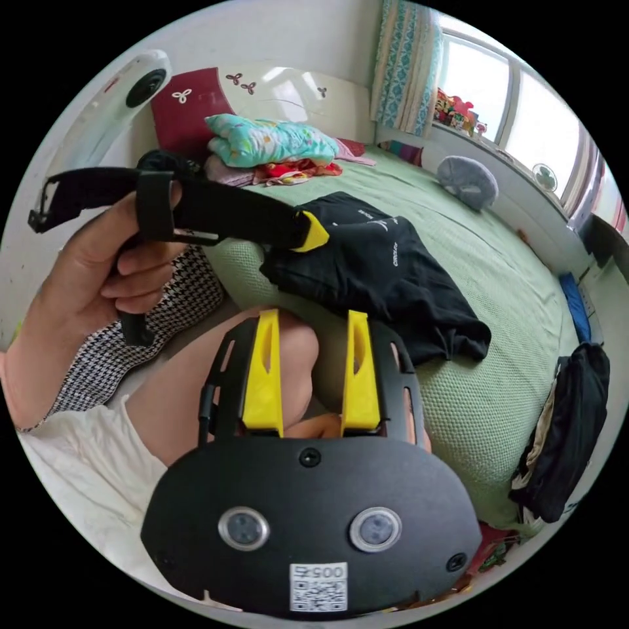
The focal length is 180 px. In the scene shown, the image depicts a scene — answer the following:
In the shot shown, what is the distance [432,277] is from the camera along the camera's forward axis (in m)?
0.32

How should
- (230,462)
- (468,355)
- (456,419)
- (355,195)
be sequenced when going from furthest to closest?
(355,195) → (468,355) → (456,419) → (230,462)

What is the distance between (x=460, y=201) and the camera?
814 millimetres

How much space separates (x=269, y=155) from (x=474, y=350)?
0.80 metres

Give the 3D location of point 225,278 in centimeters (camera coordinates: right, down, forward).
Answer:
(-22.4, -9.6, 41.5)

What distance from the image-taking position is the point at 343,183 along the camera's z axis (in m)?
0.62

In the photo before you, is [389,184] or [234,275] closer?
[234,275]

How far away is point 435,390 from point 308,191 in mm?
649

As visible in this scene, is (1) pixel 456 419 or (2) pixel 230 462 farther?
(1) pixel 456 419

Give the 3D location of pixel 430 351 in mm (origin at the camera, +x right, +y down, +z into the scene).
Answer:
(179, 52, 251)

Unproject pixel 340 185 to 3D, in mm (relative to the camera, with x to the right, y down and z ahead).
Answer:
(97, -519, 606)

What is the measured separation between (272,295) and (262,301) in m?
0.03

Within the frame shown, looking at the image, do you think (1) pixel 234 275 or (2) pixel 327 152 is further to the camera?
(2) pixel 327 152

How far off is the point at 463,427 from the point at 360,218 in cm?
51.5

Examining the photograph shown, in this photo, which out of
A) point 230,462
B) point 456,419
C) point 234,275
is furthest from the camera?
point 234,275

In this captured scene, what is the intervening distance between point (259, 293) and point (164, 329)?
55.4 centimetres

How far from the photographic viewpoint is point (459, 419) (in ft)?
0.71

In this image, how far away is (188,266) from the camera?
0.53 m

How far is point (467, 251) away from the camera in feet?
1.48

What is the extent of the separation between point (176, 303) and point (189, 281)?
95 mm

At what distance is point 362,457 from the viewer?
0.04 metres

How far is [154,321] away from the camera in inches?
20.76

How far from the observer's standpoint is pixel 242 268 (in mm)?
379
